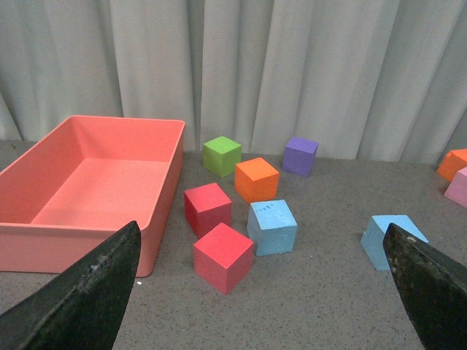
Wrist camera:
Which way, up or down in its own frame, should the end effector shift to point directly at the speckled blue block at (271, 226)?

Down

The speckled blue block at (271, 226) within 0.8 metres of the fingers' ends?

Yes

